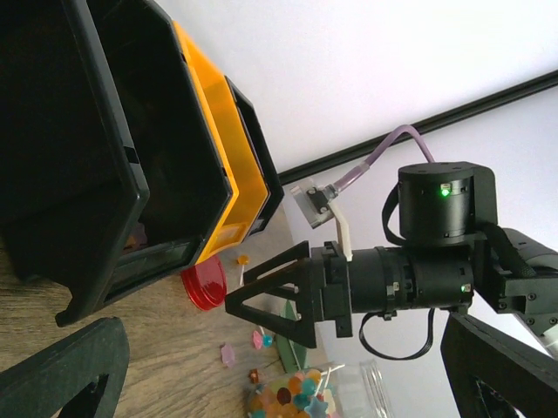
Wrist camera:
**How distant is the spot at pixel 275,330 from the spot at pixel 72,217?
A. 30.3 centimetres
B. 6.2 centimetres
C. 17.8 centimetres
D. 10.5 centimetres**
C. 17.8 centimetres

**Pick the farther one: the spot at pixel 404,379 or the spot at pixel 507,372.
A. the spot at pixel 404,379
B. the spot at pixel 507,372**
A. the spot at pixel 404,379

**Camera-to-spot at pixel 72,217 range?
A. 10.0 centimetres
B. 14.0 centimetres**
B. 14.0 centimetres

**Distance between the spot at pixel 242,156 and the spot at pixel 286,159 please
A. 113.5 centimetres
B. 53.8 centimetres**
B. 53.8 centimetres

